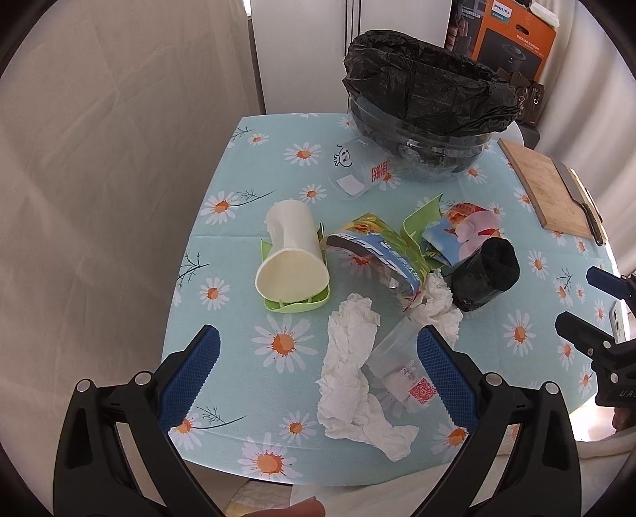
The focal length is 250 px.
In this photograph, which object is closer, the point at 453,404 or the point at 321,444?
the point at 453,404

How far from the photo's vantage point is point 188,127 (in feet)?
1.81

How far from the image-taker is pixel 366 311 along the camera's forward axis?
0.713 feet

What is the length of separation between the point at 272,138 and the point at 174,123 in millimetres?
329

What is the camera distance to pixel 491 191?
0.34m

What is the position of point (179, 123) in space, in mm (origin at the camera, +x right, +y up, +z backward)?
(-367, 360, -507)

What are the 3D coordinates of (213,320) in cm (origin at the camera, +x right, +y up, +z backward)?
(-11.7, -7.0, -25.3)

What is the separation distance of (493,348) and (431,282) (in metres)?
0.13

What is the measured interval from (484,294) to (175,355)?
10.22 inches

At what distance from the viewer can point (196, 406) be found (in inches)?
8.16

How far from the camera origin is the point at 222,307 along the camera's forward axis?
260 millimetres

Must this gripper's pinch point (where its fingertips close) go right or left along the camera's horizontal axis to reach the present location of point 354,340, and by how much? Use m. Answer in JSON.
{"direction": "right", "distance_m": 0.032}

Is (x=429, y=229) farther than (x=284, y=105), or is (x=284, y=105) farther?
(x=284, y=105)

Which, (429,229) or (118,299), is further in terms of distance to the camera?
(118,299)

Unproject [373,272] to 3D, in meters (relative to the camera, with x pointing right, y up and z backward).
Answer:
(0.065, -0.016, -0.277)

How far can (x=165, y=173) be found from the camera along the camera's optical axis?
494mm

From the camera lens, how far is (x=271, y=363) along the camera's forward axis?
23.3 centimetres

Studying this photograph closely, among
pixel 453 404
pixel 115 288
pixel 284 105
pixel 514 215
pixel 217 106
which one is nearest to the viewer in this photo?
pixel 453 404

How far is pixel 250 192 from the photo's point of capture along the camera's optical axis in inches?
13.30

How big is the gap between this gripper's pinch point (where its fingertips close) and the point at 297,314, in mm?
130

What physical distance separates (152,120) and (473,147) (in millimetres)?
626

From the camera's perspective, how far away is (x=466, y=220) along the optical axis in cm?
25.1

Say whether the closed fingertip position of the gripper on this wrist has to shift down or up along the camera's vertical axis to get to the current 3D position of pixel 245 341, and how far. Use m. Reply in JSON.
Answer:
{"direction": "down", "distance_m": 0.053}

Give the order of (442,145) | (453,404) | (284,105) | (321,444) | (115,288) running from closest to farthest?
1. (453,404)
2. (321,444)
3. (442,145)
4. (115,288)
5. (284,105)

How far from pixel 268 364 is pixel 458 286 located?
0.710 feet

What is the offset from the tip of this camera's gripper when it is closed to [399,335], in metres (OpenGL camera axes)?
(0.068, -0.028, -0.057)

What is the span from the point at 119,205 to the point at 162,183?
0.515 feet
